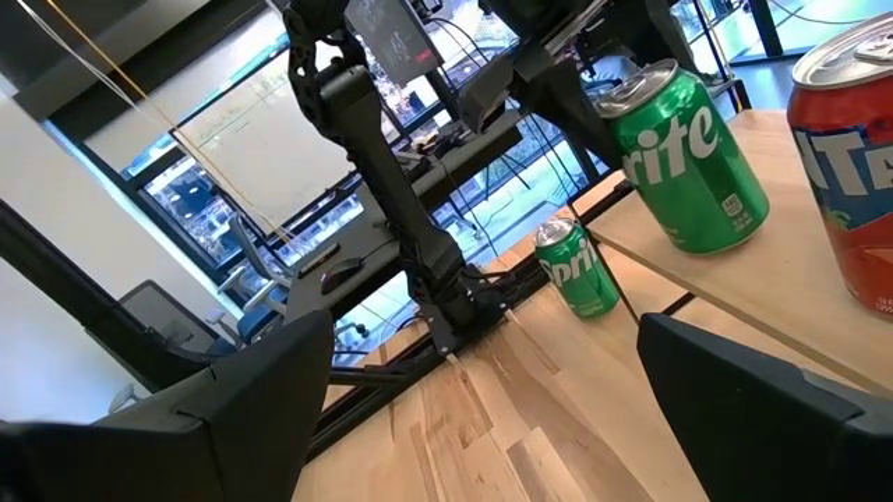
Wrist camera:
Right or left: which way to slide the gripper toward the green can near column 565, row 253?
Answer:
That's right.
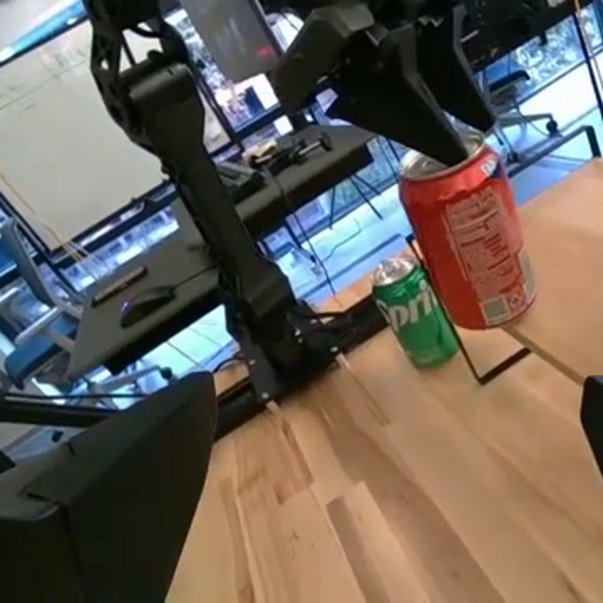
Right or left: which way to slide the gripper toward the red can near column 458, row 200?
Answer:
That's right.
